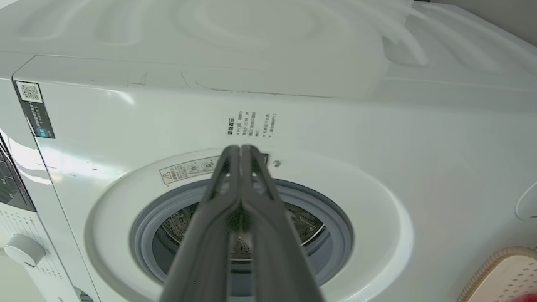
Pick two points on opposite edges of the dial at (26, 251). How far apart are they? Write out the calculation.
Actual size: about 5.4 cm
Edge pixels: (8, 241), (41, 259)
Size in pixels = sqrt((41 - 8)^2 + (259 - 241)^2) = 38 px
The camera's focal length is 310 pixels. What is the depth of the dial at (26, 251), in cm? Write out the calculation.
Distance from the camera = focal length * actual size / size in pixels = 310 * 5.4 / 38 = 44.1 cm
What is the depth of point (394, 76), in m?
0.34
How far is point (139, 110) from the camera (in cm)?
30.2
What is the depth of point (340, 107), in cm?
30.1
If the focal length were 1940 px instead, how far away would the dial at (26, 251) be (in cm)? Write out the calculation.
Distance from the camera = focal length * actual size / size in pixels = 1940 * 5.4 / 38 = 275.7 cm
